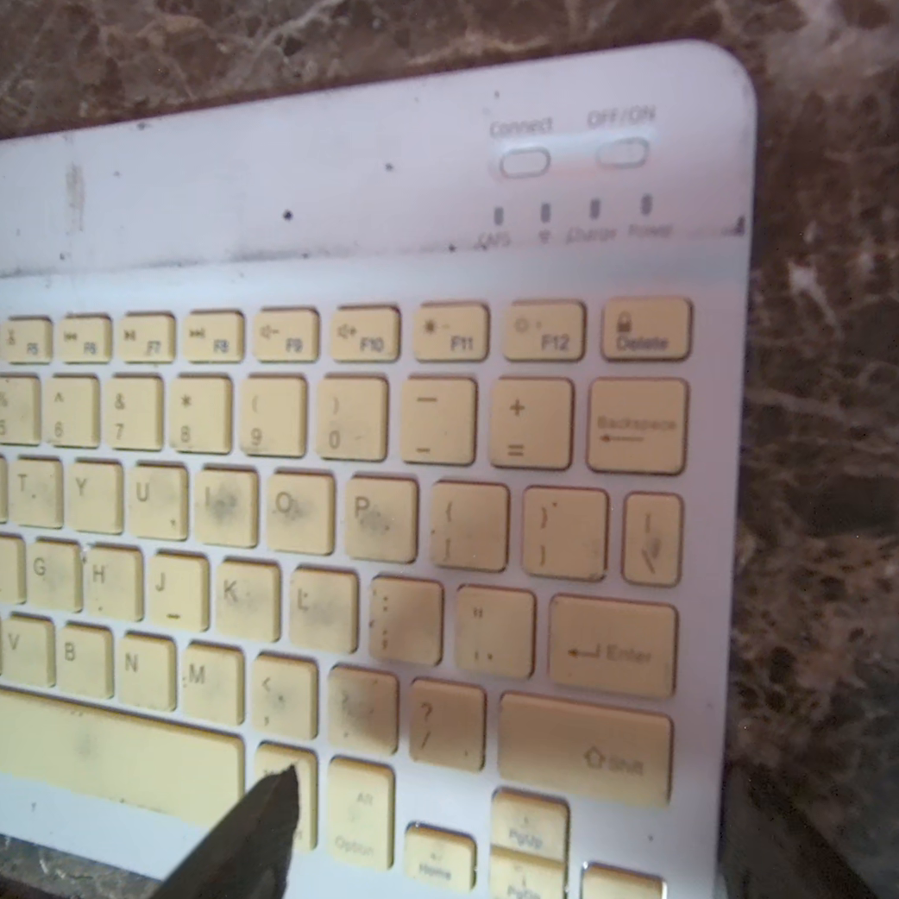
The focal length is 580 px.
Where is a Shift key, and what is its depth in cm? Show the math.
Pixel: (573, 748)
Edge pixels: (499, 737), (670, 763)
Size in the image = sqrt((670 - 499)**2 + (763 - 737)**2) = 173 px
Real size ~ 2.9 cm
Distance = focal length * real size / size in the image = 580 * 2.9 / 173 = 9.7 cm
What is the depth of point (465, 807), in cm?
10.3
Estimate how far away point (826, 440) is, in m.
0.091
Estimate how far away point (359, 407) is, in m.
0.107
